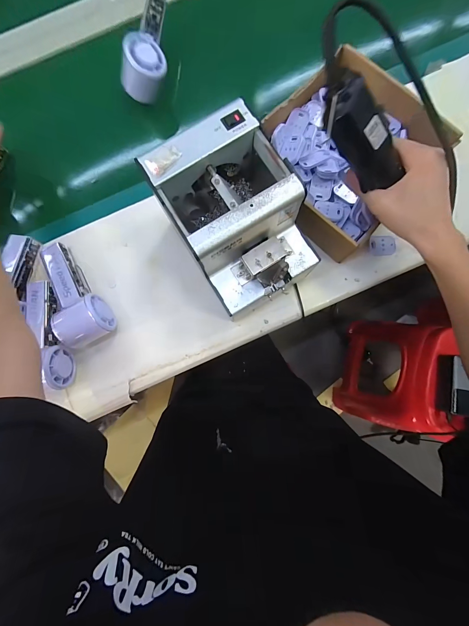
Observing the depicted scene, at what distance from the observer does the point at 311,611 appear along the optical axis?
1.060ft

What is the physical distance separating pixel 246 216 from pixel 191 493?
39.9 centimetres

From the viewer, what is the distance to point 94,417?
37.0 centimetres

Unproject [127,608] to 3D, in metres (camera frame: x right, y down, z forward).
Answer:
(-0.071, 0.197, 0.175)

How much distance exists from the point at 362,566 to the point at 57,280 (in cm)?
53.6

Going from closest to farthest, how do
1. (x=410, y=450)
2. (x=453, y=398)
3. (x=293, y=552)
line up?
(x=293, y=552), (x=453, y=398), (x=410, y=450)

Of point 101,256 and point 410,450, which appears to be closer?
point 101,256

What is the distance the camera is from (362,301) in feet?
3.45

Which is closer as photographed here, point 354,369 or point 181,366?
point 181,366

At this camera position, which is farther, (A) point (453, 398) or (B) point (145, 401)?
(B) point (145, 401)

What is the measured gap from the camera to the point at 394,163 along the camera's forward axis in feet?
0.87

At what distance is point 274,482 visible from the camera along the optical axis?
1.334 feet

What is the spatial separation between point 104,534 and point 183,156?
0.33m

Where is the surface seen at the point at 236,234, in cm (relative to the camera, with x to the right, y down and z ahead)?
(0.2, -7.4, 25.1)

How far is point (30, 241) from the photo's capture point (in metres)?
0.39

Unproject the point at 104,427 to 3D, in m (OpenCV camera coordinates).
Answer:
(-0.530, 0.465, 1.070)

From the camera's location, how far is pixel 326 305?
0.39m

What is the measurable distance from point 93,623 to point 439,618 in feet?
1.09

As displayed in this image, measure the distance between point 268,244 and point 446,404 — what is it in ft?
2.08

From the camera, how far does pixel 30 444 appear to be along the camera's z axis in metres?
0.20

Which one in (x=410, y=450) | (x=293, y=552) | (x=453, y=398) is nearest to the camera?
(x=293, y=552)

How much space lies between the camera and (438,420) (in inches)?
24.73

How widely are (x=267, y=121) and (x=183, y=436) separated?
478 mm
